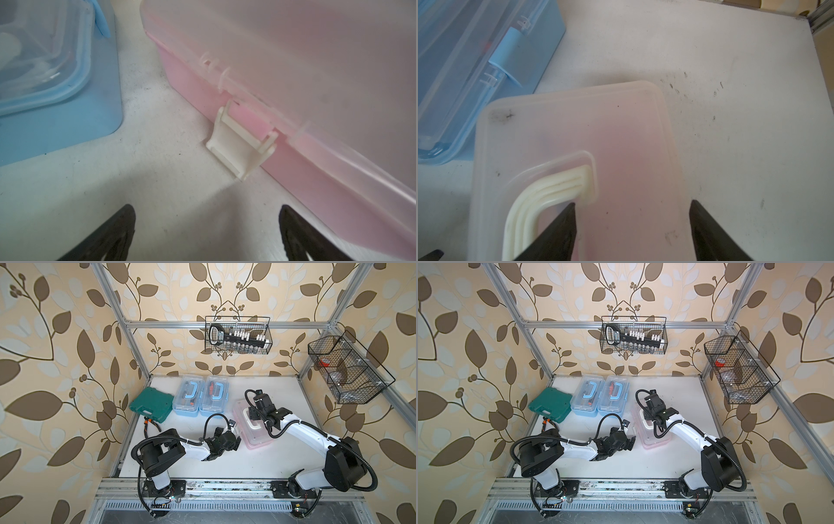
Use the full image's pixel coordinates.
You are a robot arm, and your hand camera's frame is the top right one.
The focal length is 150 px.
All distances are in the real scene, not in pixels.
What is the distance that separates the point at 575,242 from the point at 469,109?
0.556ft

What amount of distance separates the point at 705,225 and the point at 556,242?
75 mm

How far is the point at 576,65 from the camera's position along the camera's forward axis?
10.40 inches

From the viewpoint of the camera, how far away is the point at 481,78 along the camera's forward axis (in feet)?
0.523

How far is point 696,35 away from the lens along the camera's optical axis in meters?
0.308

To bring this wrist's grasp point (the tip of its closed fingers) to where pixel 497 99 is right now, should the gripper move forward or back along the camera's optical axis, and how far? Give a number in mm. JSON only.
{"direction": "forward", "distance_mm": 78}

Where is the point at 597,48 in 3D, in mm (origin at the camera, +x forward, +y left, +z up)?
(277, 56, 143)

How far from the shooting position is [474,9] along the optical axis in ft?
0.494

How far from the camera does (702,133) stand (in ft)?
0.819

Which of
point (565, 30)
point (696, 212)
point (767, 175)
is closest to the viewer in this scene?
point (696, 212)

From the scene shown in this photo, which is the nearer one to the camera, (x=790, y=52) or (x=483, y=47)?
(x=483, y=47)

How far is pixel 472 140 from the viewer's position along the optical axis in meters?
0.160

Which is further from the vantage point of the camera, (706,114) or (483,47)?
(706,114)

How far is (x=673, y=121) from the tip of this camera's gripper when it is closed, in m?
0.185

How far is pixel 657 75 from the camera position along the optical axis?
273 mm

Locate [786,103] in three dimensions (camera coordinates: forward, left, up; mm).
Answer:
(283, -310, 46)

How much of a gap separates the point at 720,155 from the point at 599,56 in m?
0.267

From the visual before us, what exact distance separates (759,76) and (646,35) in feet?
0.783

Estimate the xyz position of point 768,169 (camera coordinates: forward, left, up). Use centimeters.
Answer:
(24.4, -23.7, -6.3)

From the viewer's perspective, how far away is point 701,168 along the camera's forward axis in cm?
23.4

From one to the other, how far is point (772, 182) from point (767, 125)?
9.5cm

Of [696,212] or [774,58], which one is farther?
[774,58]

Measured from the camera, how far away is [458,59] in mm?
145

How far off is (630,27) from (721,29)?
20.2 centimetres

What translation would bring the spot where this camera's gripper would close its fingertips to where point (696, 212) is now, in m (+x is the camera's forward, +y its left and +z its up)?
(-0.009, -0.040, 0.005)

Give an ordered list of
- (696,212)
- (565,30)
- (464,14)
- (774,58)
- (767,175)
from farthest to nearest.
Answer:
(774,58) → (565,30) → (767,175) → (464,14) → (696,212)

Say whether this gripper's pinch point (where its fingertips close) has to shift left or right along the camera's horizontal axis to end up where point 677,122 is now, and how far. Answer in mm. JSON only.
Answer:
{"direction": "right", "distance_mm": 85}
